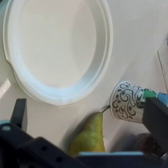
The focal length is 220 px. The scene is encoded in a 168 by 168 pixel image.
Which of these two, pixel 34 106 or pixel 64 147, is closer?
pixel 34 106

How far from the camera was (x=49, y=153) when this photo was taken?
0.287ft

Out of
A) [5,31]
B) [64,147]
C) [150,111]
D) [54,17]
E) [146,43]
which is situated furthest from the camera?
[146,43]

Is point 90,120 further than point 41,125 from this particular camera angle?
Yes

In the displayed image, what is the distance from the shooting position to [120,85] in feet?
1.58

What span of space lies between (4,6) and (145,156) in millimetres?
278

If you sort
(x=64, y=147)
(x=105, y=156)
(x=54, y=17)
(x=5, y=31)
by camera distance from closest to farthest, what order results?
(x=105, y=156) < (x=5, y=31) < (x=54, y=17) < (x=64, y=147)

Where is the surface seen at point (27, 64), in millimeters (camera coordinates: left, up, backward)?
(86, 31, -322)

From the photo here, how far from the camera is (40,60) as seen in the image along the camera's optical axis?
338 millimetres

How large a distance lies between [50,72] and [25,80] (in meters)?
0.06

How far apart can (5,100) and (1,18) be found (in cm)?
11.9

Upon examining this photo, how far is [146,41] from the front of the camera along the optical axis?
529mm

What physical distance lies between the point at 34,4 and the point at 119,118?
30.0 cm

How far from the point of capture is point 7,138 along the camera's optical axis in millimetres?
102

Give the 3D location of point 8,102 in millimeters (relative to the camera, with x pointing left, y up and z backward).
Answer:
(112, -28, -312)

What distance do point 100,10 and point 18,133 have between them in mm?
331

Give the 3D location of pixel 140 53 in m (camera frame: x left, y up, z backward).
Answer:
(-0.126, 0.070, -0.522)

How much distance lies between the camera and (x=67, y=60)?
1.232 feet

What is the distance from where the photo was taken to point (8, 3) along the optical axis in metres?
0.28

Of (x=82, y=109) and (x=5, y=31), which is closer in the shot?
(x=5, y=31)

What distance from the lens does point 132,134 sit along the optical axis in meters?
0.56

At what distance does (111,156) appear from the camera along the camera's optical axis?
0.10m

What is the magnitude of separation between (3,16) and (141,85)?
368 millimetres
